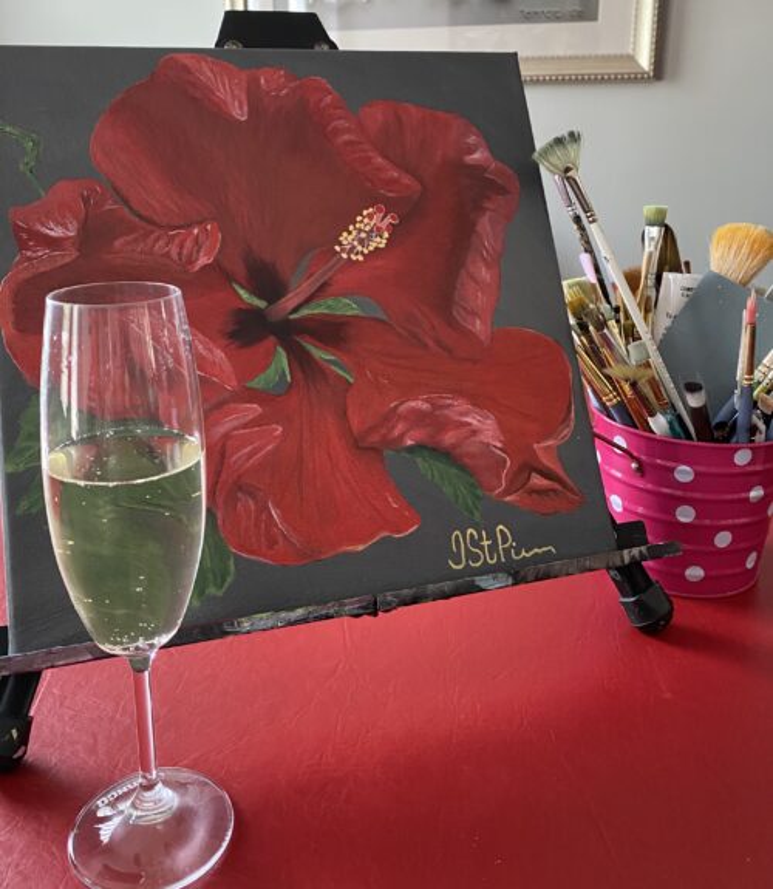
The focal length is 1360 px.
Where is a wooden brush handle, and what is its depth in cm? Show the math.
Pixel: (640, 323)
Endpoints: (589, 220), (693, 438)
Size in pixels = sqrt((693 - 589)**2 + (438 - 220)**2) = 242 px
Actual size ~ 13.0 cm
Depth = focal length * actual size / size in pixels = 1360 * 13.0 / 242 = 73.1 cm
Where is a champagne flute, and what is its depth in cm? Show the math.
Pixel: (129, 551)
Endpoints: (110, 286), (156, 885)
Size in pixels = sqrt((156 - 110)**2 + (885 - 286)**2) = 601 px
Actual size ~ 23.8 cm
Depth = focal length * actual size / size in pixels = 1360 * 23.8 / 601 = 53.9 cm
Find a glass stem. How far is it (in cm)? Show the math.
Pixel: (149, 776)
Endpoints: (139, 657), (153, 820)
Size in pixels = sqrt((153 - 139)**2 + (820 - 657)**2) = 164 px
Actual size ~ 6.9 cm
Depth = focal length * actual size / size in pixels = 1360 * 6.9 / 164 = 57.2 cm
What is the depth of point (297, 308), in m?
0.66
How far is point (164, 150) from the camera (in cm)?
65.2
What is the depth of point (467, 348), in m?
0.68
